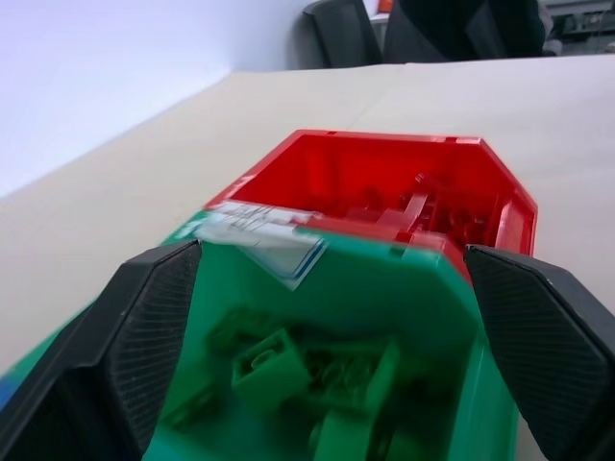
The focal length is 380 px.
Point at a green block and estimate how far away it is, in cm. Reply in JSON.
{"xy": [270, 374], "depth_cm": 17.3}
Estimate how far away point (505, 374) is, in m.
0.081
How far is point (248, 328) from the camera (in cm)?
20.9
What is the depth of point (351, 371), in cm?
17.0
